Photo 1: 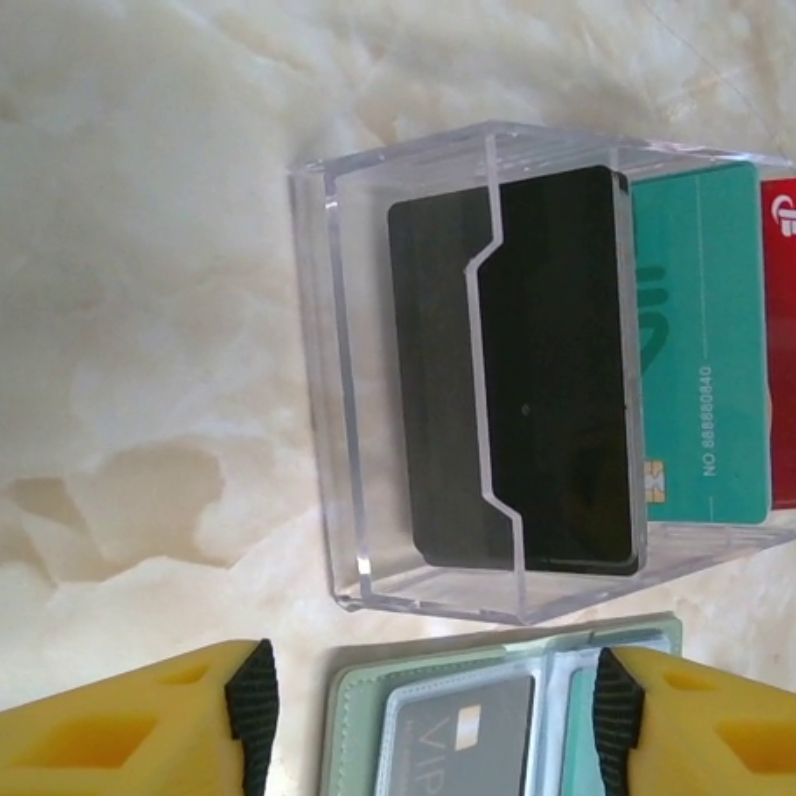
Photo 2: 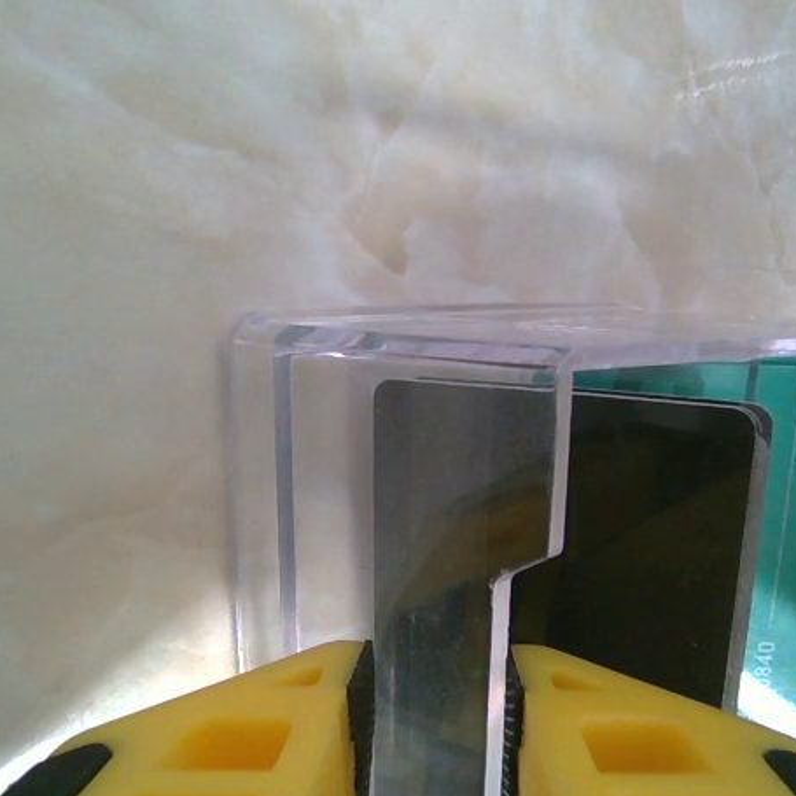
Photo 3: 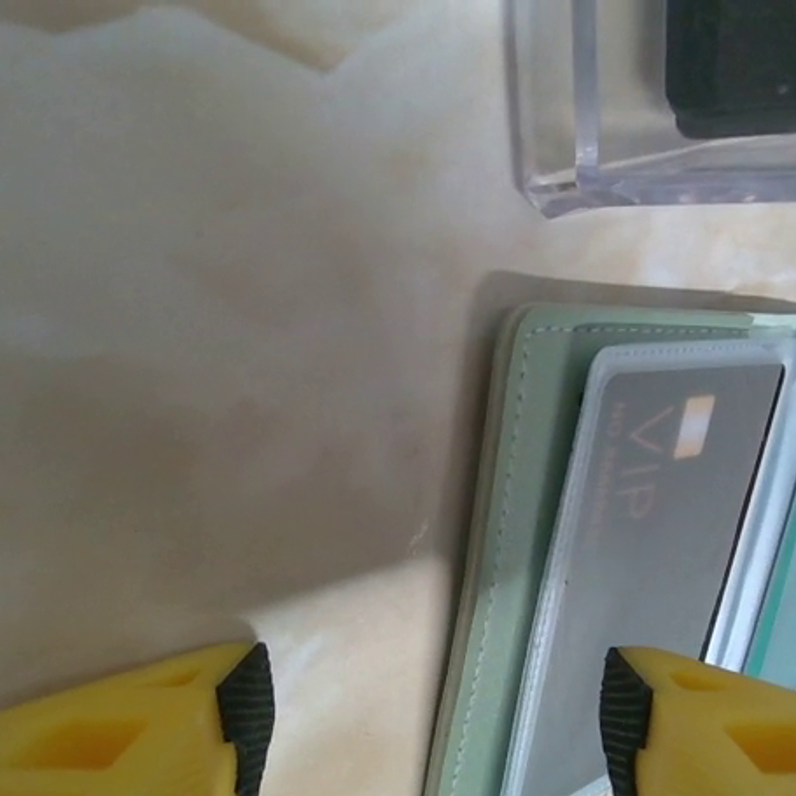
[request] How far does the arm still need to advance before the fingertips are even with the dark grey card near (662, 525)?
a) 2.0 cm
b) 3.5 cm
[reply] b) 3.5 cm
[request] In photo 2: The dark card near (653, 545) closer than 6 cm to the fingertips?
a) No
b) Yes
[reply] b) Yes
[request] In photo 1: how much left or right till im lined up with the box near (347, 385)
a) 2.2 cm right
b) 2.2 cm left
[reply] b) 2.2 cm left
